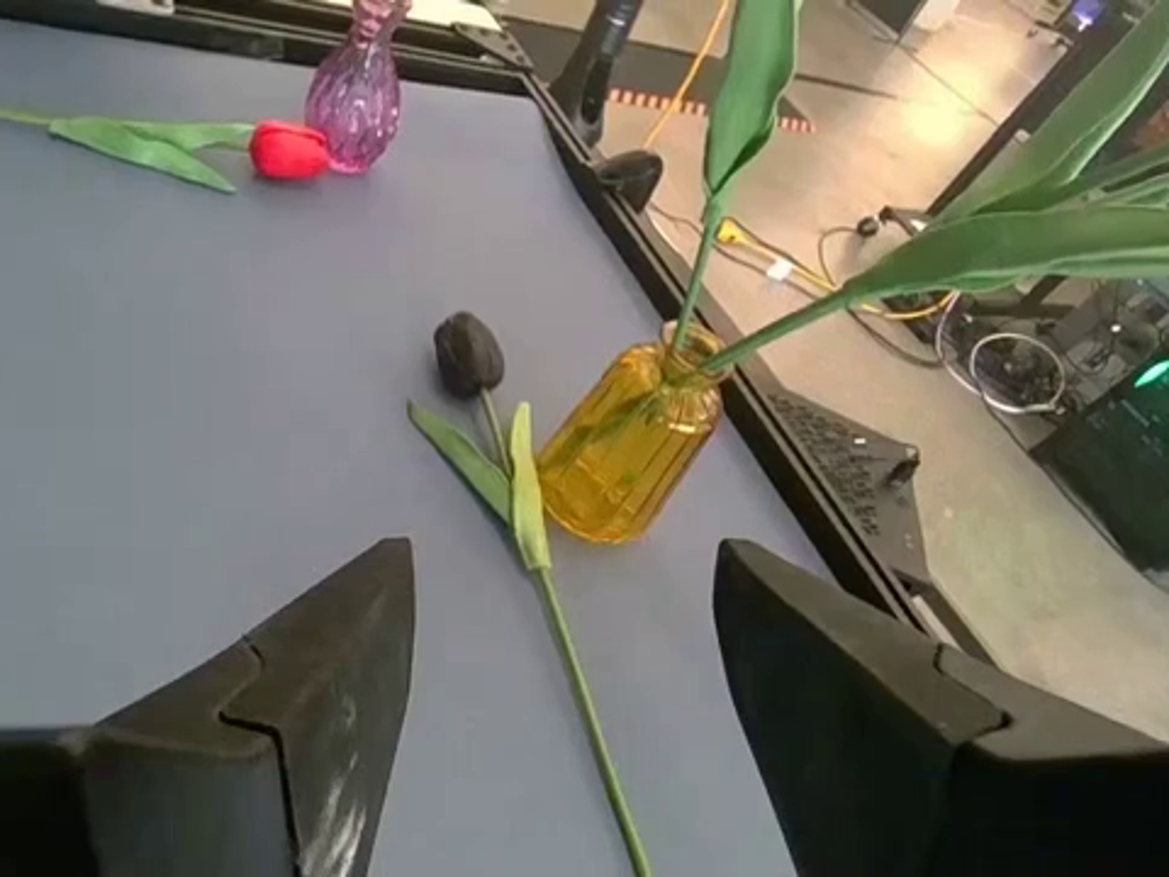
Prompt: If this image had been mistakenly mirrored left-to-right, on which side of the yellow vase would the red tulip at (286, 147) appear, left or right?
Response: right

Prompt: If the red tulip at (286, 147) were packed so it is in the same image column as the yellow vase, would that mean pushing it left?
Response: no

